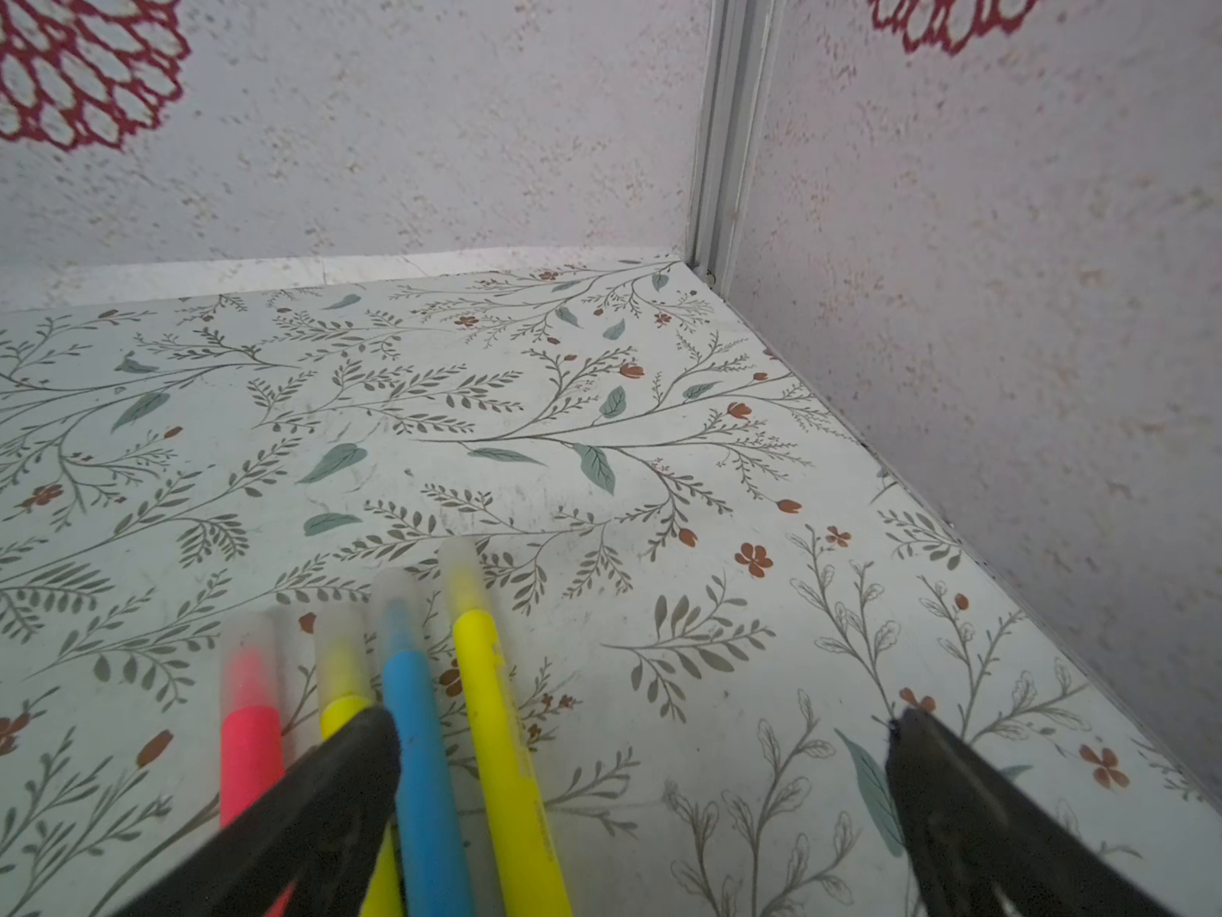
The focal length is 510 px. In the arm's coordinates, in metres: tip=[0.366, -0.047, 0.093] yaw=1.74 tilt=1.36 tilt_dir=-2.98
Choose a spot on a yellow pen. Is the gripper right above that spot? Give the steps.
Yellow pen: pixel (531, 880)
Spot straight below the gripper: (629, 875)
Error right in the image: about -0.025 m
Error up in the image: about -0.005 m
Image right, in the arm's axes = (cos(yaw), sin(yaw)) = (cos(1.74), sin(1.74)) = (-0.168, 0.986)
Image up, in the arm's axes = (-sin(yaw), cos(yaw)) = (-0.986, -0.168)
Move = error right * image right + error up * image up = -0.025 * (-0.168, 0.986) + (-0.005) * (-0.986, -0.168) = (0.009, -0.024) m
New position = tip + move = (0.366, -0.047) + (0.009, -0.024) = (0.375, -0.071) m
Distance to move = sqrt(0.009^2 + (-0.024)^2) = 0.026 m
Lined up (within 0.02 m)? 0.026 >= 0.02, so no
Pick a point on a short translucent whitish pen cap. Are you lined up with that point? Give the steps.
Short translucent whitish pen cap: pixel (399, 606)
Spot straight below the gripper: (629, 875)
Error right in the image: about -0.088 m
Error up in the image: about 0.073 m
Image right, in the arm's axes = (cos(yaw), sin(yaw)) = (cos(1.74), sin(1.74)) = (-0.168, 0.986)
Image up, in the arm's axes = (-sin(yaw), cos(yaw)) = (-0.986, -0.168)
Move = error right * image right + error up * image up = -0.088 * (-0.168, 0.986) + 0.073 * (-0.986, -0.168) = (-0.057, -0.099) m
New position = tip + move = (0.366, -0.047) + (-0.057, -0.099) = (0.309, -0.146) m
Distance to move = sqrt((-0.057)^2 + (-0.099)^2) = 0.114 m
Lined up (within 0.02 m)? 0.114 >= 0.02, so no
